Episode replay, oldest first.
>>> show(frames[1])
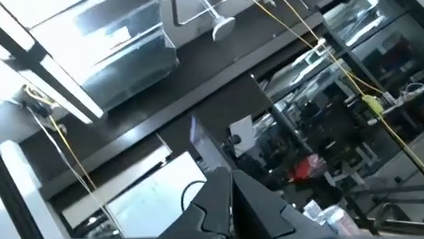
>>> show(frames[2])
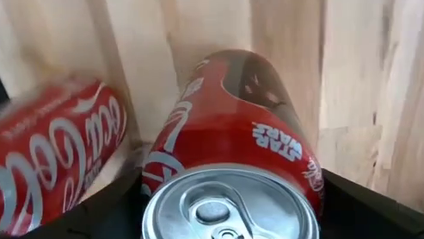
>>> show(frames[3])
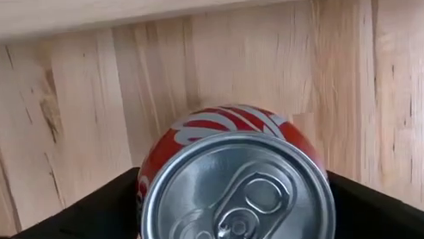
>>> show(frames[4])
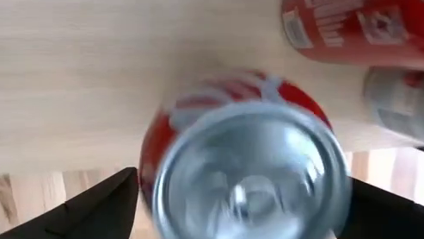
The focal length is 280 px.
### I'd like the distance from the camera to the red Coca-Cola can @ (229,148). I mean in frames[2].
approximately 0.08m

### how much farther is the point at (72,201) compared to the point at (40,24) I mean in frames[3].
approximately 0.05m

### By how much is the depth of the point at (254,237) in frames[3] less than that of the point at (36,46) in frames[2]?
0.10m

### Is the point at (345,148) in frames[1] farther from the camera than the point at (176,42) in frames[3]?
yes

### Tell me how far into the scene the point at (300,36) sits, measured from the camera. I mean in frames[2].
approximately 0.17m

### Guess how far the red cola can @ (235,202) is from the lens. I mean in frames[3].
approximately 0.08m

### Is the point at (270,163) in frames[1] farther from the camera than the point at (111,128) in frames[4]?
yes

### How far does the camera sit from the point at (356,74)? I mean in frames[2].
approximately 0.18m

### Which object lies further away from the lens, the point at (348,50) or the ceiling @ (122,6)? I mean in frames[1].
the point at (348,50)

